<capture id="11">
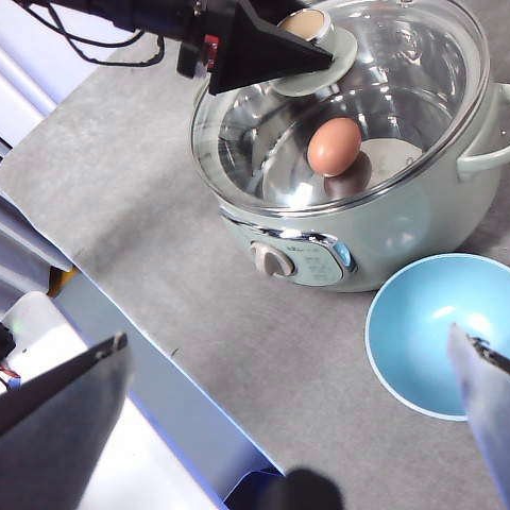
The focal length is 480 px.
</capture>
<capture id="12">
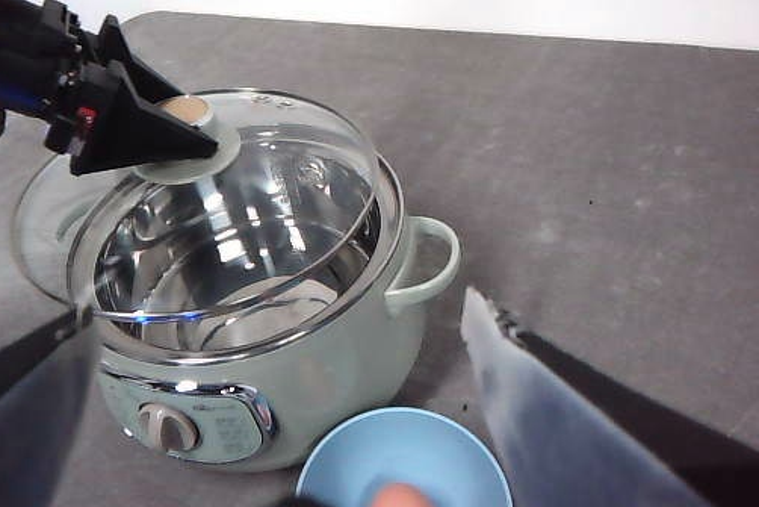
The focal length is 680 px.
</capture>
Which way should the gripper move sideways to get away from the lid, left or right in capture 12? right
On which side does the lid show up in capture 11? right
